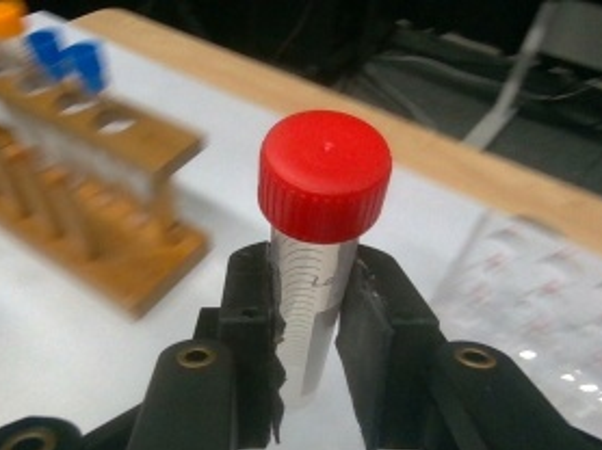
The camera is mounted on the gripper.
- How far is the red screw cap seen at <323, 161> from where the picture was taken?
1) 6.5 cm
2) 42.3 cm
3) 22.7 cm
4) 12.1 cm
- 1
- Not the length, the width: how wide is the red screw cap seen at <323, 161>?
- 1.8 cm
